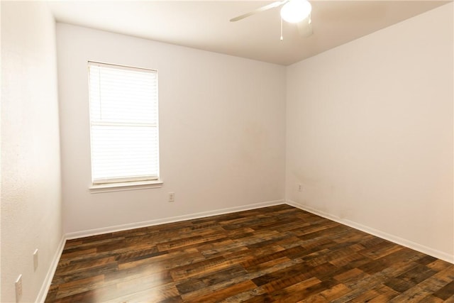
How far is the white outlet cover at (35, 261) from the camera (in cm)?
168.9
